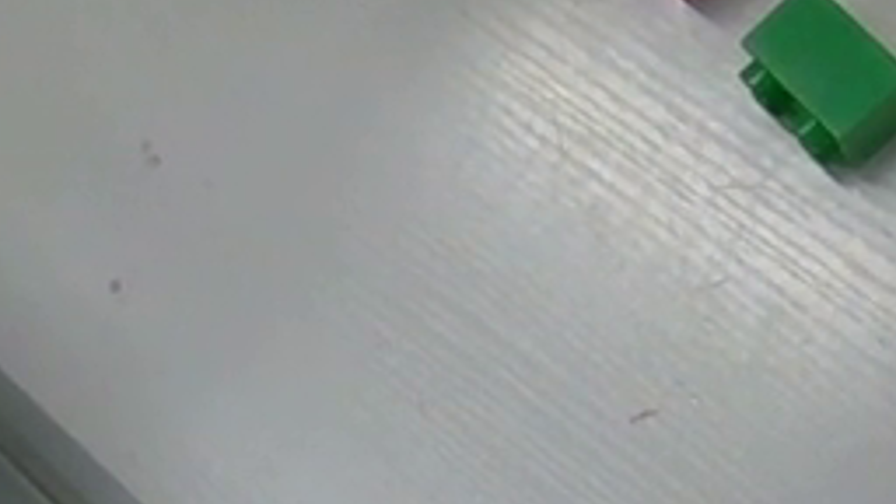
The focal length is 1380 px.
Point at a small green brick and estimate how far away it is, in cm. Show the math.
Location: (827, 82)
Edge pixels: (765, 18), (886, 139)
Size in the image = √((886 − 765)² + (139 − 18)²) = 171 px
True size ≈ 3.7 cm
Distance = focal length × true size / size in the image = 1380 × 3.7 / 171 = 29.9 cm
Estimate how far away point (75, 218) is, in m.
0.421
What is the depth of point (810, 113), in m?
0.289
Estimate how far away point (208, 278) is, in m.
0.397
